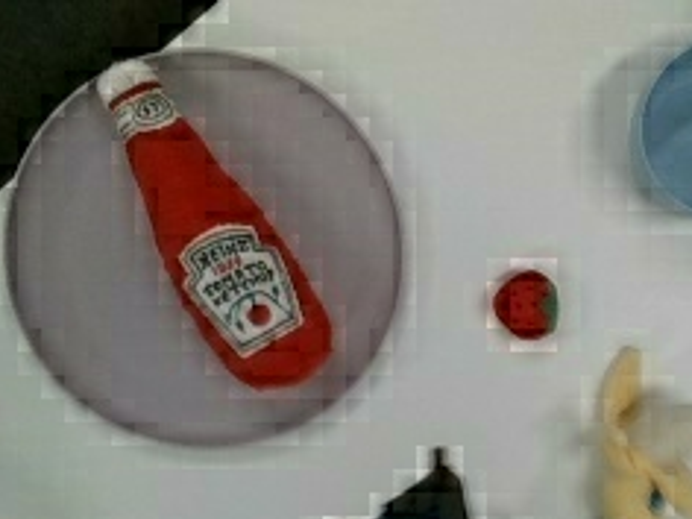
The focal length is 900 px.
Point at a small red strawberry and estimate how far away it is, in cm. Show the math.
Location: (526, 303)
Edges: (524, 271), (524, 338)
Size in the image = 338 - 271 = 67 px
Physical size: about 4.4 cm
Depth = focal length * physical size / size in the image = 900 * 4.4 / 67 = 59.1 cm
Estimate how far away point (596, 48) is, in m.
0.60
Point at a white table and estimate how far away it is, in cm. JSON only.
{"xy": [488, 145], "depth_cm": 59.6}
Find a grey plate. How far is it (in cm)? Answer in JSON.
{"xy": [77, 321], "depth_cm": 57.2}
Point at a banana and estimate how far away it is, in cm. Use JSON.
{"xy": [640, 467], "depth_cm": 57.8}
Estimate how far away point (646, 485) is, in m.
0.59
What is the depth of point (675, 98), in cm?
59.2
